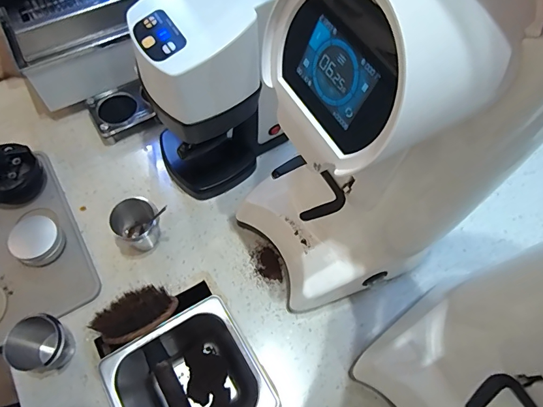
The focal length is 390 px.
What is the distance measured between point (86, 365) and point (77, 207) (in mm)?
224

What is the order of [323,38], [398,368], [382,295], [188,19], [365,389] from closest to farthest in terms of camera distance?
[323,38]
[188,19]
[398,368]
[365,389]
[382,295]

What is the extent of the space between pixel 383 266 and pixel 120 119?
443 millimetres

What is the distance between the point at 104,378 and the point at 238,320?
17.8 cm

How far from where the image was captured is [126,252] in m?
0.536

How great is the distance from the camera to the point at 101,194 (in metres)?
0.574

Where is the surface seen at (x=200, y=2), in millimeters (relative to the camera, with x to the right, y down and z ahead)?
(-75, -210, 400)

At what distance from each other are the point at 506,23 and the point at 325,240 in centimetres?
30.3

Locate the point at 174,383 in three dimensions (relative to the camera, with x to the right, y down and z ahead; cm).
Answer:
(-12.0, 22.1, 47.2)

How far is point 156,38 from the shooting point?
38.4cm

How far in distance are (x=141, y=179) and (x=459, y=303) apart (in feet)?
1.510

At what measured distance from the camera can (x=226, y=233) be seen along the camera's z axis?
0.562 metres

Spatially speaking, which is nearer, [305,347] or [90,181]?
[305,347]

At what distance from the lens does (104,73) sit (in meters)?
0.590

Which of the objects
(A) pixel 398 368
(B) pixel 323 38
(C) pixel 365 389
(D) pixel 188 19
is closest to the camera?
(B) pixel 323 38

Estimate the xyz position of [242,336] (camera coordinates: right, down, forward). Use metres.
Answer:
(-0.038, 0.172, 0.502)

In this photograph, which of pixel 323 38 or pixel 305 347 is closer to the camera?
pixel 323 38

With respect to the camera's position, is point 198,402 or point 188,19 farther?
point 198,402

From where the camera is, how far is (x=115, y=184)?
23.02 inches

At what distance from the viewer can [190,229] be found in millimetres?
559

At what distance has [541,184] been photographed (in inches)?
24.98

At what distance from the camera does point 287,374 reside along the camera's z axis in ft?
1.597
